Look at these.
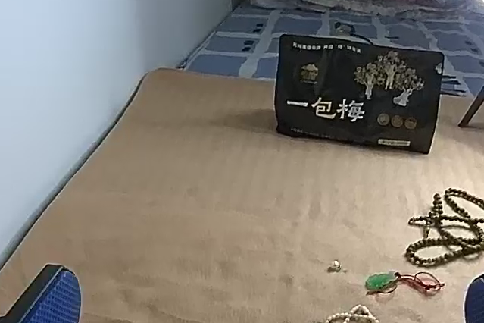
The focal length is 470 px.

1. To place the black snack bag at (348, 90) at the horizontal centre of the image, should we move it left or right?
left
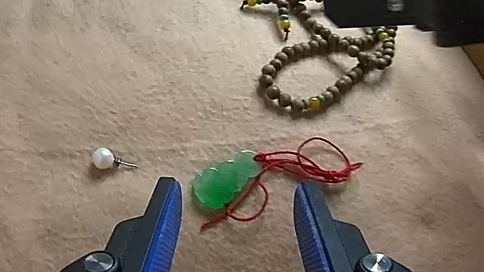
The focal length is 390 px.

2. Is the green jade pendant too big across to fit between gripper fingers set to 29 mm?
No.
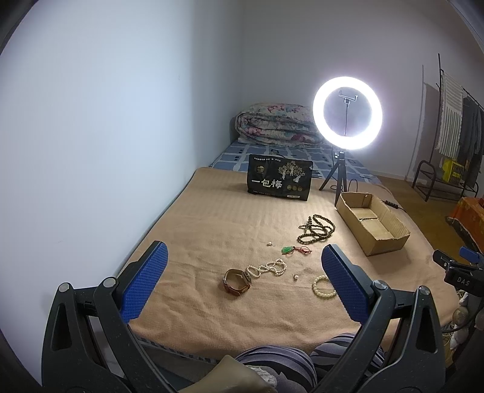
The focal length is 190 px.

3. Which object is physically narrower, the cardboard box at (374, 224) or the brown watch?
brown watch
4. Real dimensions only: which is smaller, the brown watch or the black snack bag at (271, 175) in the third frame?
brown watch
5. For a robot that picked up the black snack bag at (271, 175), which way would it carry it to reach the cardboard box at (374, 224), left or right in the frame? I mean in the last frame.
right
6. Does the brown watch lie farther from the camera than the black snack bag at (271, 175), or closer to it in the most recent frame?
closer
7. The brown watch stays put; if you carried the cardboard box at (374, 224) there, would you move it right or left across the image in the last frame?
left
